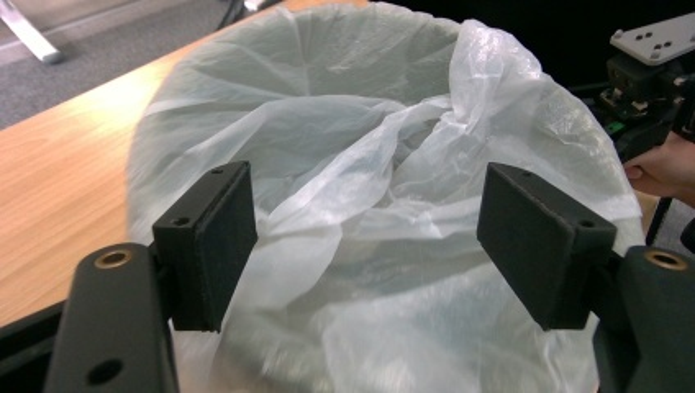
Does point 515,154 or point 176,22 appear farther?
point 176,22

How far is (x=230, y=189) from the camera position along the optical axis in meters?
0.092

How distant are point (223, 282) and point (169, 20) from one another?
1.798 m

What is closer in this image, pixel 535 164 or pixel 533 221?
pixel 533 221

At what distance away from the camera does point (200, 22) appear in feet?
5.084

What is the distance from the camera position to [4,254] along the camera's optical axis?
0.995ft

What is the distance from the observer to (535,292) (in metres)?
0.085

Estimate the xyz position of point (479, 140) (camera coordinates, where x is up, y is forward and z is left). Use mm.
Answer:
(32, 198, -73)

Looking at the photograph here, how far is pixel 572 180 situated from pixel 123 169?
1.284ft

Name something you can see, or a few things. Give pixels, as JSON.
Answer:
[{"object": "crumpled bag", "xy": [369, 179]}]

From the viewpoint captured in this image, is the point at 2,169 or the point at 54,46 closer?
the point at 2,169

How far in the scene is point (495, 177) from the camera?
10.2cm

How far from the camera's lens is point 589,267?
7.5cm

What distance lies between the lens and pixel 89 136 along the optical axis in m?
0.382

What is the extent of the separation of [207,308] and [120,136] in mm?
388

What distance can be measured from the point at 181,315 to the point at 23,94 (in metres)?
1.589

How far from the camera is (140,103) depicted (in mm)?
416

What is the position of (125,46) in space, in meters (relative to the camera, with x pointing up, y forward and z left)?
(0.596, 1.399, 0.881)
